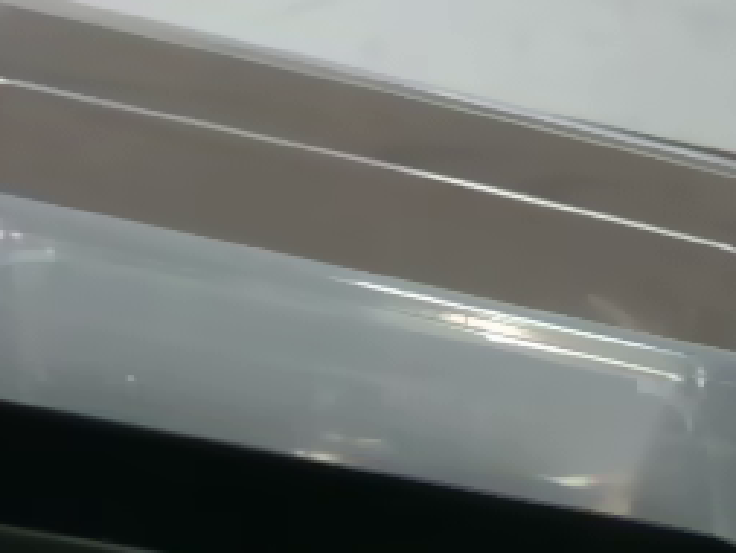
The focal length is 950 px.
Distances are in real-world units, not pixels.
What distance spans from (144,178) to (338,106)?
3.33 inches

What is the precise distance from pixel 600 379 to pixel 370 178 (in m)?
0.151

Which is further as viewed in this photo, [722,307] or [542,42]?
[542,42]

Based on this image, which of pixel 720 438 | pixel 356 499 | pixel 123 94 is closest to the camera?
pixel 720 438

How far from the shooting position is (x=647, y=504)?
0.894 feet

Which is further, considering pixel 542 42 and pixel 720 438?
pixel 542 42

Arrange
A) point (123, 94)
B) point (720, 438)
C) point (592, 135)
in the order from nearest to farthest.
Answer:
point (720, 438) < point (592, 135) < point (123, 94)

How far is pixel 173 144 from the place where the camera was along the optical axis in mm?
385

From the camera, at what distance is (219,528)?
0.285 meters

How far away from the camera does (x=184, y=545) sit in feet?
0.948

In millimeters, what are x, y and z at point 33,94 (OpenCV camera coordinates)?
(-119, -66, 385)

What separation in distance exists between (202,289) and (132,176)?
145 mm

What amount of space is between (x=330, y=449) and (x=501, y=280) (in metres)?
0.125

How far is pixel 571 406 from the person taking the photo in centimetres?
25.7

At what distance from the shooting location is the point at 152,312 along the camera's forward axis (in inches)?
10.65

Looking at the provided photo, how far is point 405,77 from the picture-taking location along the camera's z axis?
23.79 inches

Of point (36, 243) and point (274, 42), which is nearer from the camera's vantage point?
point (36, 243)

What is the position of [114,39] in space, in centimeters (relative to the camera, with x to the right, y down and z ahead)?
(-8.7, -8.4, 36.9)

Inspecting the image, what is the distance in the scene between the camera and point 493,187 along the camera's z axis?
36.2cm

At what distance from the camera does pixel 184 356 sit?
0.909 feet

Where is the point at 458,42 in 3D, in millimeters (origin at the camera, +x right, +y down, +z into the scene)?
(56, -143, 587)

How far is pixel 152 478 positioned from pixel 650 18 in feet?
1.363

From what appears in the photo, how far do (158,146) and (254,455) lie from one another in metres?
0.155
